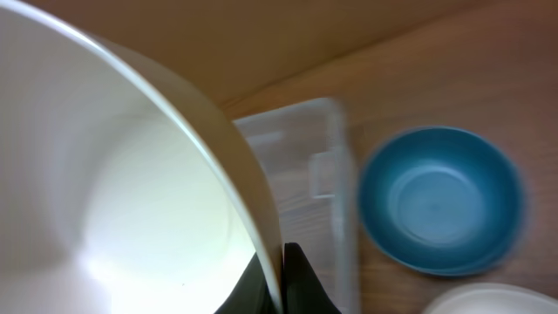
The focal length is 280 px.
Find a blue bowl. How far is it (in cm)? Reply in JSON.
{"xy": [440, 193], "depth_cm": 35.8}
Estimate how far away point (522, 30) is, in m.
0.39
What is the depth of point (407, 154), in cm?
37.5
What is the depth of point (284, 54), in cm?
53.4
